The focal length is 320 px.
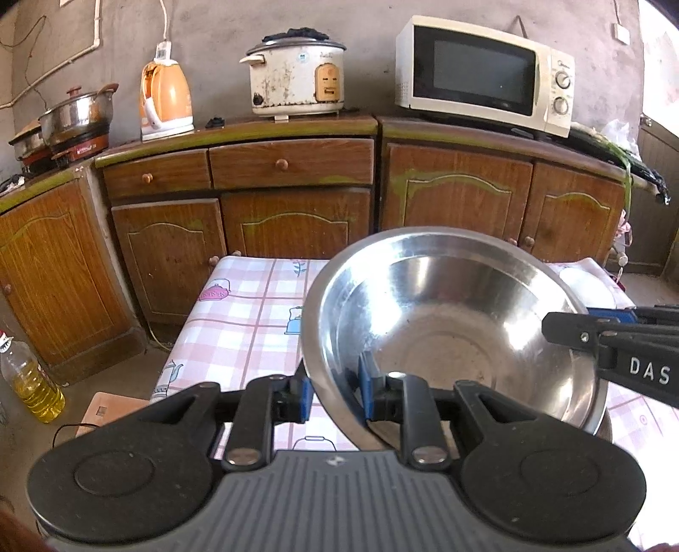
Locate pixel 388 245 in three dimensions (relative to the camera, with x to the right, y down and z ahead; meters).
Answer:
(0.031, -0.027, 0.193)

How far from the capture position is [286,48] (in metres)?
0.62

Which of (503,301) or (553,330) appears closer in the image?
(553,330)

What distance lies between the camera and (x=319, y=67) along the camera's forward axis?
667 millimetres

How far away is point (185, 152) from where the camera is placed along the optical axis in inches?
25.07

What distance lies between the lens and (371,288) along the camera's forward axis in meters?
0.19

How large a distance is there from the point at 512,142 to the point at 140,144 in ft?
3.12

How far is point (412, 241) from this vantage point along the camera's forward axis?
198mm

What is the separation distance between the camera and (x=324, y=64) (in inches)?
26.38

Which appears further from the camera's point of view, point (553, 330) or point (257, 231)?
point (257, 231)

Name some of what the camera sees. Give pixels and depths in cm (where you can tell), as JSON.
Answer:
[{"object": "rice cooker", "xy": [296, 76], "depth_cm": 66.7}, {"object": "pink checked table", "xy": [246, 314], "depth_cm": 48.6}, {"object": "wide steel bowl", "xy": [446, 322], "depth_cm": 19.8}, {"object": "oil bottle", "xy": [30, 382]}, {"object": "orange kettle", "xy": [166, 101], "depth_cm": 66.6}, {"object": "microwave", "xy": [484, 76], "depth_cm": 57.9}]

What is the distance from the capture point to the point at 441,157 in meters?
0.64

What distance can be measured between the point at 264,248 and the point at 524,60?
852 millimetres

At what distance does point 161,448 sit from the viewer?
5.6 cm

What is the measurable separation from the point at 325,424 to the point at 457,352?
21.1cm

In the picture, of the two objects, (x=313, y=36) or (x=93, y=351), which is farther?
(x=93, y=351)

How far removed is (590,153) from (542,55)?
12.82 inches

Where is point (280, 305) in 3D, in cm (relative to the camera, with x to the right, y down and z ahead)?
(-9.3, 2.6, 50.7)
